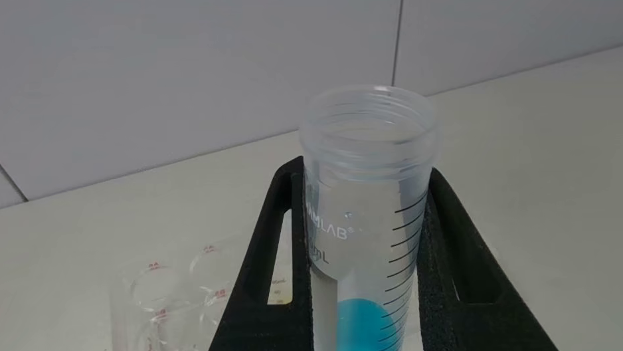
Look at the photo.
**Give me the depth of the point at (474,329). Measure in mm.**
About 71 mm.

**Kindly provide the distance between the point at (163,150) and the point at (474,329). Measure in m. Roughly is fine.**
About 0.42 m.

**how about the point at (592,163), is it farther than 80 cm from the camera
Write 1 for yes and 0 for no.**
0

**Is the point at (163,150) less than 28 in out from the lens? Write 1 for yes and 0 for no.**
1

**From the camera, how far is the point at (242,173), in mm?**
About 446 mm.

